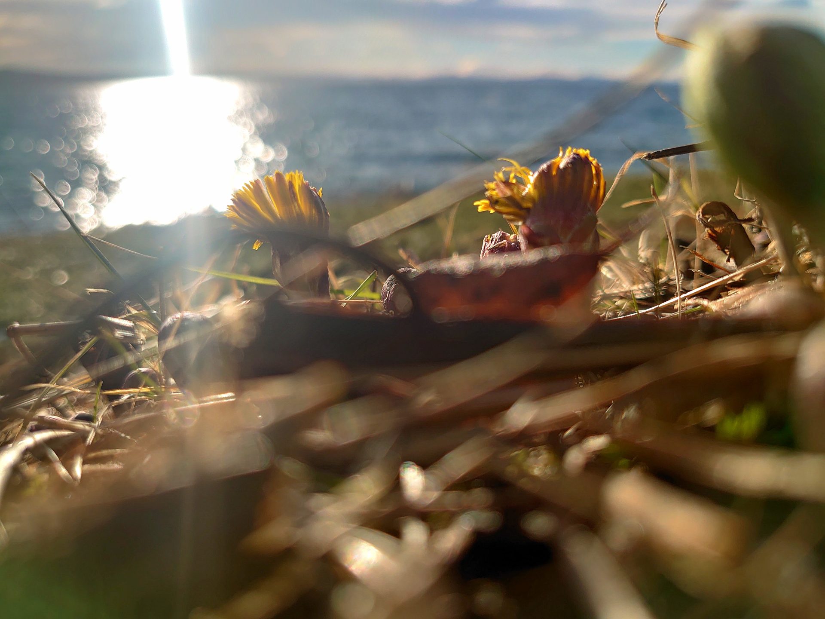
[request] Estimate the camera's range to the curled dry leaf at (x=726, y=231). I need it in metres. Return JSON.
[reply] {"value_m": 0.169}
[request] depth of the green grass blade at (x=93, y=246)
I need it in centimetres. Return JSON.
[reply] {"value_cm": 19.6}
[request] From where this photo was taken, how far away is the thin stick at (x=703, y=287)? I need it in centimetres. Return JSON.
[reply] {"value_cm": 15.8}
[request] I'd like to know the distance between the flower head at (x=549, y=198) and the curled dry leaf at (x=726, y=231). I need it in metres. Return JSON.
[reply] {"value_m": 0.036}
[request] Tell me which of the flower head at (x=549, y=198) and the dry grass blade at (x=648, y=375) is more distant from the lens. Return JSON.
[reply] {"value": "flower head"}
